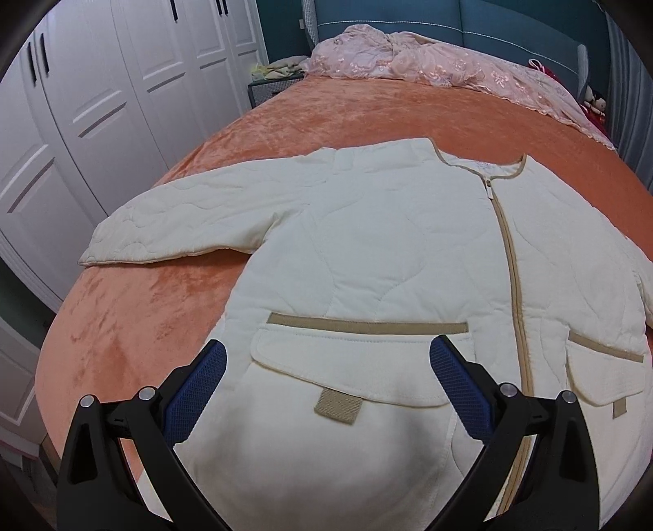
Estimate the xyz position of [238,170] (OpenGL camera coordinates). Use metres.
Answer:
(-0.132, 0.142, -0.343)

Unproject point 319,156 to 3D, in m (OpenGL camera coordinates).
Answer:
(-0.010, 0.156, -0.338)

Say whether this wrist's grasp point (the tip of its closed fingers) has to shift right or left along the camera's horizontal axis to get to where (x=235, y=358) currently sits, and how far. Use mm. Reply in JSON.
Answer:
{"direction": "left", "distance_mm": 67}

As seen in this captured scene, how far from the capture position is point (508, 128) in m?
0.475

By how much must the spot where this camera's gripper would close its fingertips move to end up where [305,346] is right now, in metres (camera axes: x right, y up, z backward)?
(-0.015, -0.023, -0.042)

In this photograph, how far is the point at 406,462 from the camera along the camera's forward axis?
11.2 cm

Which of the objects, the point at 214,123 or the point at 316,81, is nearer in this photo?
the point at 316,81

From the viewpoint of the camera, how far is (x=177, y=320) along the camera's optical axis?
21.7 centimetres

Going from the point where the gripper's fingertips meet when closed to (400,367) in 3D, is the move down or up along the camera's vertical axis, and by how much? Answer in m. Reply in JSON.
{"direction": "down", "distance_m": 0.034}

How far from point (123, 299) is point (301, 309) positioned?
24.2 centimetres

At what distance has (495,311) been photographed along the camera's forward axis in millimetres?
171

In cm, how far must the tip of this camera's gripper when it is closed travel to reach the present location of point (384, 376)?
5.8

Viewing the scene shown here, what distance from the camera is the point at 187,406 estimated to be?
0.225ft

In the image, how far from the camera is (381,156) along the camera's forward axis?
1.070ft

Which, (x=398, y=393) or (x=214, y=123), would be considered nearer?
(x=398, y=393)

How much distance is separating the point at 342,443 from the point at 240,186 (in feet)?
1.023

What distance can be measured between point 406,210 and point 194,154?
49.2cm

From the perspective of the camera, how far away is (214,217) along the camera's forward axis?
0.283 m

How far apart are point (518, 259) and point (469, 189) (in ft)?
0.385

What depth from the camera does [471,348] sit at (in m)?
0.155

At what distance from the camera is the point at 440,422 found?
0.126m

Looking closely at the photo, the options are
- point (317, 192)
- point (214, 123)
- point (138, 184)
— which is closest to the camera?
point (317, 192)

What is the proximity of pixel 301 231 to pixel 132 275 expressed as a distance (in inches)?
9.53

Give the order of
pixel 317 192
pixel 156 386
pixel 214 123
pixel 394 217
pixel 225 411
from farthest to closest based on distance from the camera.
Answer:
pixel 214 123
pixel 317 192
pixel 394 217
pixel 156 386
pixel 225 411

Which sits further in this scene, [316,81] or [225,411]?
[316,81]

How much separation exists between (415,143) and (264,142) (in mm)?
300

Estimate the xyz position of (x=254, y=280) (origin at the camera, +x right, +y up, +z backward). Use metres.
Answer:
(-0.064, -0.014, -0.215)
